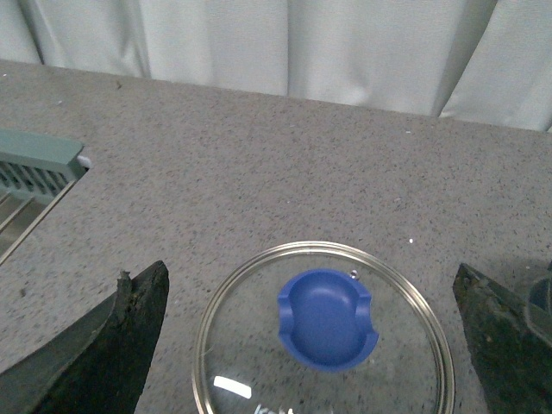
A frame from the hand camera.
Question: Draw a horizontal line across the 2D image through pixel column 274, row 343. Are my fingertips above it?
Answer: yes

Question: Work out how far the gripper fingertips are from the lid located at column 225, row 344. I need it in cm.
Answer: 15.4cm

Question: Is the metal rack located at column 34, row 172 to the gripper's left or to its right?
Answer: left

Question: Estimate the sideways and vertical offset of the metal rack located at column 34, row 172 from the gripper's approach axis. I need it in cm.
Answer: 28.1cm to the left; 8.5cm down

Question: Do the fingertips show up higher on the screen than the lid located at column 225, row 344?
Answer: yes

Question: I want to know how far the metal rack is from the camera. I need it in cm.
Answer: 38.3cm

